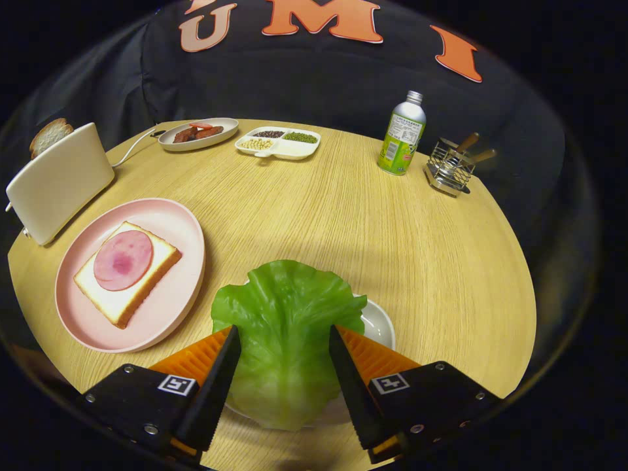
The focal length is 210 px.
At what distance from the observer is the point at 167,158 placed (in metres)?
0.36

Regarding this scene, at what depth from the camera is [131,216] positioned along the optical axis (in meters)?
0.21

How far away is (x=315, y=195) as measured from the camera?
296mm

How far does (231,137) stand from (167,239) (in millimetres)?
345

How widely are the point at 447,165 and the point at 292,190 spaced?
29.6 cm

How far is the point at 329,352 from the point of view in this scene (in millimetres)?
128

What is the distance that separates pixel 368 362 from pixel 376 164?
390mm

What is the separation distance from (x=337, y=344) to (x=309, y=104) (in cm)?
70.6

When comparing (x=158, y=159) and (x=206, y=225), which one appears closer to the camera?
(x=206, y=225)

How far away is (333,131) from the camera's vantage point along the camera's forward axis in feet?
1.65

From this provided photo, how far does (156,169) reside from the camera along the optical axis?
13.00 inches

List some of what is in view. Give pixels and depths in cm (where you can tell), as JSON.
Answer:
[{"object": "green-labelled bottle", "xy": [401, 134], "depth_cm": 29.9}, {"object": "white toaster", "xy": [57, 183]}, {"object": "small white tray", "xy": [379, 322], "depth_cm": 16.9}, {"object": "pink plate", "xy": [168, 314]}, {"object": "green lettuce leaf", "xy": [284, 326], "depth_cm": 13.0}, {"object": "wire utensil holder", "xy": [453, 167]}]

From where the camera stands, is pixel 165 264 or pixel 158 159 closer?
pixel 165 264

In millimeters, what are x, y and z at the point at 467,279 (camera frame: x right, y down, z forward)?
(203, 61, 221)

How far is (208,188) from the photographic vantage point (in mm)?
292

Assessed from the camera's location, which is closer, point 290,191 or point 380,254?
point 380,254

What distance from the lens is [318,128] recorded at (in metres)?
0.52

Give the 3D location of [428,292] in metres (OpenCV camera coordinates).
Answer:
(0.129, 0.070, 0.206)
